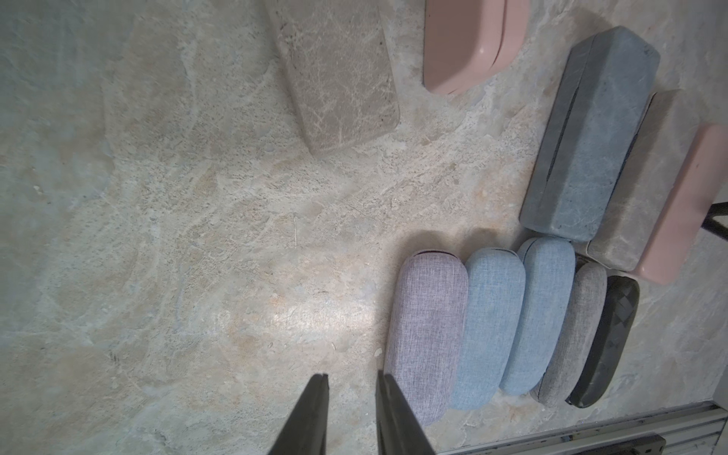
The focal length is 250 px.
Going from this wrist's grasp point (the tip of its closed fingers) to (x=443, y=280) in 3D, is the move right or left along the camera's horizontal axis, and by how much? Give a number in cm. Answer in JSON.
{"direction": "right", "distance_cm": 7.3}

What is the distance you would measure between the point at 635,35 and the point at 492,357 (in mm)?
281

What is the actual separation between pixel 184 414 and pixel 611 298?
17.11 inches

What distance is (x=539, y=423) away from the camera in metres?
0.341

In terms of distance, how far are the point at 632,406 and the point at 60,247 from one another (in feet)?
2.335

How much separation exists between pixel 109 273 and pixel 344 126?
18.1 cm

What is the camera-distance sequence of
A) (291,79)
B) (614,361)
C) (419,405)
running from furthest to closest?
(614,361) → (419,405) → (291,79)

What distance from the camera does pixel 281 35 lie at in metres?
0.142

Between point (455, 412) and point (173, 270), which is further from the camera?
point (455, 412)

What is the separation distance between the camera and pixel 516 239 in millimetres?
264

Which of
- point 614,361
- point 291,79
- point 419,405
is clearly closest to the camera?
point 291,79

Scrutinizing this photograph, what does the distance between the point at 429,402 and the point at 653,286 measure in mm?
370

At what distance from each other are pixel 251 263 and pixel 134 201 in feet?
0.269

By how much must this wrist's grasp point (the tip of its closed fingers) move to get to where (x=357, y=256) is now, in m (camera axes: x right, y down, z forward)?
(0.003, -0.036, 0.124)

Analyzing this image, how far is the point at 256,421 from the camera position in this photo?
224 mm

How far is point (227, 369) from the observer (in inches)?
8.17

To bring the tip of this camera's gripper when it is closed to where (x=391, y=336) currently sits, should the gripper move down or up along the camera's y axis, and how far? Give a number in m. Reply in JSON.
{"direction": "down", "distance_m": 0.031}

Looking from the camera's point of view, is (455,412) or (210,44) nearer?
(210,44)

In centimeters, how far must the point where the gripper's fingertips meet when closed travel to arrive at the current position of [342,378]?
16.2

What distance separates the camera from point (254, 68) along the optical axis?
17.0cm

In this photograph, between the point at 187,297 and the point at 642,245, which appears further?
the point at 642,245

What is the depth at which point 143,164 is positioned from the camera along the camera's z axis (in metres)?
0.164

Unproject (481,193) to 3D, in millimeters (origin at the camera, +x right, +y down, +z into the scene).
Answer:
(121, -40, 240)

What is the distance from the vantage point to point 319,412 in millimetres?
75

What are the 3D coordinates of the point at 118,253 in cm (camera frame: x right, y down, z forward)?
(-15.7, 0.9, 17.0)

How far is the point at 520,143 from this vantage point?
0.240 meters

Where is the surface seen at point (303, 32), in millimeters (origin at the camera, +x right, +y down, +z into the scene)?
(-29, -110, 145)
